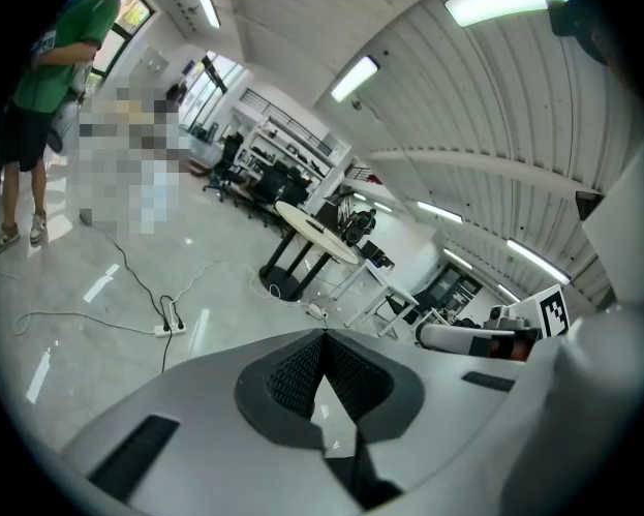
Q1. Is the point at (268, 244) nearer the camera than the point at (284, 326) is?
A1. nope

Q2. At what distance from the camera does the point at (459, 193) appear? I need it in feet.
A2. 7.7 feet

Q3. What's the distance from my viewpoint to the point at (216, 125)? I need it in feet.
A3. 17.6 feet

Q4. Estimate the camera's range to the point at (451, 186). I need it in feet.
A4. 7.8 feet

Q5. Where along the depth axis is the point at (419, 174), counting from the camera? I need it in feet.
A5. 9.4 feet

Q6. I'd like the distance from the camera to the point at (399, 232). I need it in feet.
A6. 18.7 feet

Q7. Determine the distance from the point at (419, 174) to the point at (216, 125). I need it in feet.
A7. 29.7 feet

